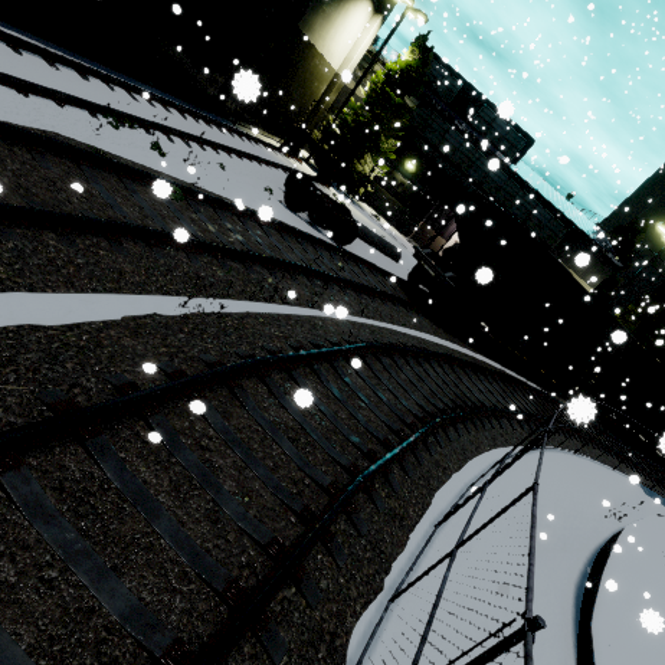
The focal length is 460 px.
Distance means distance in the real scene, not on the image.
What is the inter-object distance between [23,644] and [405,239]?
32.1 m

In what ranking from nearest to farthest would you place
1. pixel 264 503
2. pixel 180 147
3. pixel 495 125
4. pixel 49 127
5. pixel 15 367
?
1. pixel 15 367
2. pixel 264 503
3. pixel 49 127
4. pixel 180 147
5. pixel 495 125

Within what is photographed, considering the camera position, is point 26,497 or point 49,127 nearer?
point 26,497

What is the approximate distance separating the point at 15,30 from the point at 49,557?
13.8m

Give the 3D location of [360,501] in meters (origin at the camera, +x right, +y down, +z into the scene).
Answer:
(0.36, 2.12, 5.59)

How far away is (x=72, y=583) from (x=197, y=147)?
13528 millimetres

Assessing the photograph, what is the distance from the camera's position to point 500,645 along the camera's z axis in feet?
7.36

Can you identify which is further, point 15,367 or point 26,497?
point 15,367

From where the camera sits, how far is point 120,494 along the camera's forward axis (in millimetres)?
3709

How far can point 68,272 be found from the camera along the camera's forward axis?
5706mm

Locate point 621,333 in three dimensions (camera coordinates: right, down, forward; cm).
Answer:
(381, 2, 593)

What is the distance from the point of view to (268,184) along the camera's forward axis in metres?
17.3

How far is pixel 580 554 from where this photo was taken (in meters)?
9.87

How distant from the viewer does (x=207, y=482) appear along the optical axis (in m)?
4.33

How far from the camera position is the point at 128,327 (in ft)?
18.5

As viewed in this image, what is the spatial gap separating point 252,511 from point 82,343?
2.48 meters

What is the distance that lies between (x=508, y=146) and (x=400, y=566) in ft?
113

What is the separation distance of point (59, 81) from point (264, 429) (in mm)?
9943

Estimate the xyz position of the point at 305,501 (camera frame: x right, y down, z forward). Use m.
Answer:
(-0.29, 1.88, 4.97)

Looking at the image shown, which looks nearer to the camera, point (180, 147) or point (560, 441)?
point (180, 147)

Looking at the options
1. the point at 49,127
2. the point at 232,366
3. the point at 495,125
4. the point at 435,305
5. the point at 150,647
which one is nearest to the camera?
the point at 150,647

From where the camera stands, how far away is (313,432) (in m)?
6.14

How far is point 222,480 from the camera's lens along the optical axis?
14.8 ft
